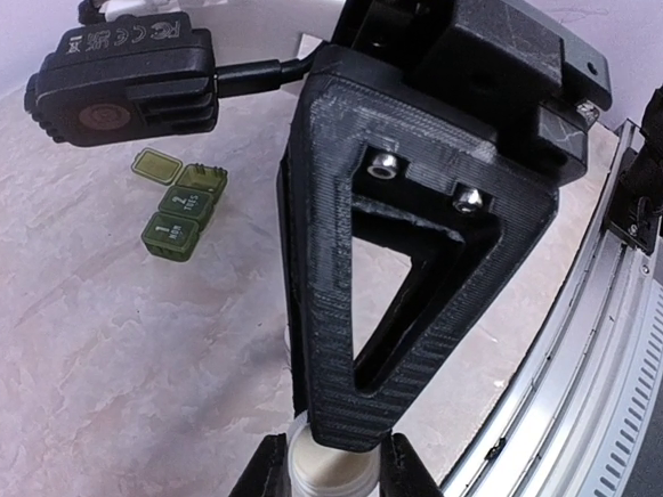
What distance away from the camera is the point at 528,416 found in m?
0.244

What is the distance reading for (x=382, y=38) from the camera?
80 millimetres

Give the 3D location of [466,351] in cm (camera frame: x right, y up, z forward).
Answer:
(9.7, -7.4, 27.2)

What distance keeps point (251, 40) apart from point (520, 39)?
0.234 ft

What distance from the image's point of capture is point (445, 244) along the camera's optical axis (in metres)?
0.099

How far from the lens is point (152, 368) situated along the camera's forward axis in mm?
245

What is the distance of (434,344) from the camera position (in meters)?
0.087

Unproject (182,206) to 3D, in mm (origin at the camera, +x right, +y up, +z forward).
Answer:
(-116, 32, 297)

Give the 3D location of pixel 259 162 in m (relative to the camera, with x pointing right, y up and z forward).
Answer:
(-0.067, 0.081, 0.368)

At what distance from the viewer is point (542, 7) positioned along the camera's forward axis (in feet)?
1.675

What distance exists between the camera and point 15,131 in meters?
0.385

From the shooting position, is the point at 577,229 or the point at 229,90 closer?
the point at 229,90

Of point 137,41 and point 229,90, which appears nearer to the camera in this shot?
point 137,41

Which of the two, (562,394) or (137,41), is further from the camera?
(562,394)

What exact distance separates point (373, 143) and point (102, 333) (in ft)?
0.856

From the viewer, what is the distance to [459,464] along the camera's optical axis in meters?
0.224

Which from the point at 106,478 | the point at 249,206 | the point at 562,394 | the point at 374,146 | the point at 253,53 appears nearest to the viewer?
the point at 374,146

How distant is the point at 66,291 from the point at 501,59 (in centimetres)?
32.4

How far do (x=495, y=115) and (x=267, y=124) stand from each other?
352 millimetres

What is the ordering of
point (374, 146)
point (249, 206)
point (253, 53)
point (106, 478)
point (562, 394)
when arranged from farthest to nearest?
point (249, 206), point (562, 394), point (106, 478), point (253, 53), point (374, 146)

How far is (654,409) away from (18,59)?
894 millimetres

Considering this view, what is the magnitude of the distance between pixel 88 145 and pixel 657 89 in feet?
1.523

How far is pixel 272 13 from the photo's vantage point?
0.095 meters
